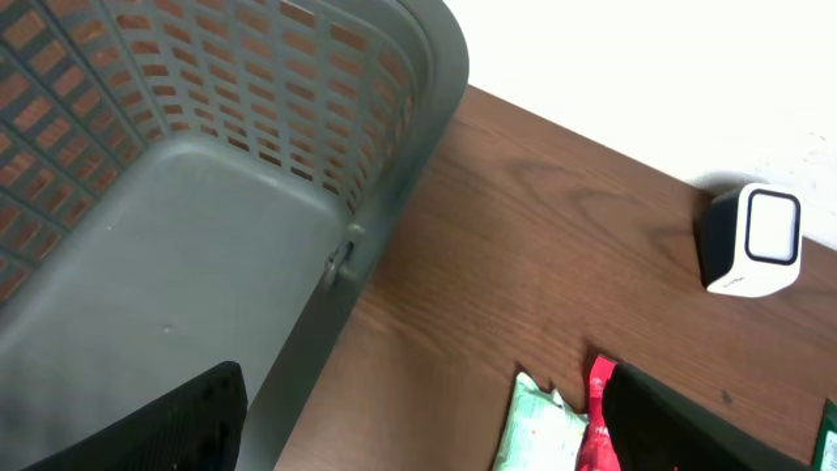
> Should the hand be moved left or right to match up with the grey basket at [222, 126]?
left
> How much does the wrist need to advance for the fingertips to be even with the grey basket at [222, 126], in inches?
14.4
